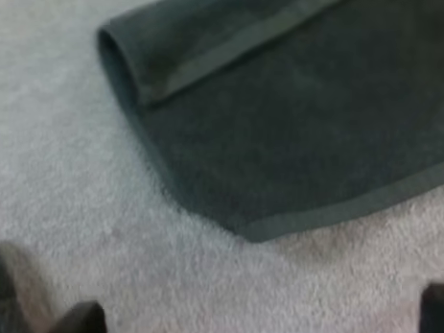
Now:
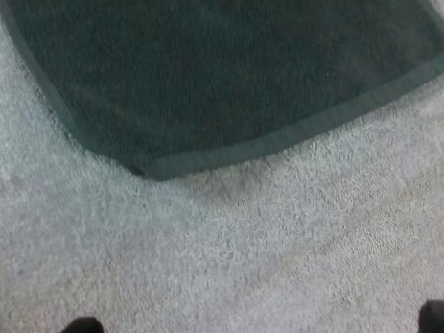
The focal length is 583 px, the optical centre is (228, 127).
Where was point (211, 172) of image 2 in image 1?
[303, 231]
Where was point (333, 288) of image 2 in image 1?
out of view
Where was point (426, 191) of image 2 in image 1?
out of view
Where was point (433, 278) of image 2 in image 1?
out of view
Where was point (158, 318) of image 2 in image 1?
out of view
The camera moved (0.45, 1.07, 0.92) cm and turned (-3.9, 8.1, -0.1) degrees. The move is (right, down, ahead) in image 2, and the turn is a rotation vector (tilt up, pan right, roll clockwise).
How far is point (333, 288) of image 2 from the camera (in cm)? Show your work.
Match in image 1: out of view, so can't triangulate
Depth ≈ 37.2 cm
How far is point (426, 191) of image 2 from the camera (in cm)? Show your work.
Match in image 1: out of view, so can't triangulate
Depth ≈ 39.8 cm
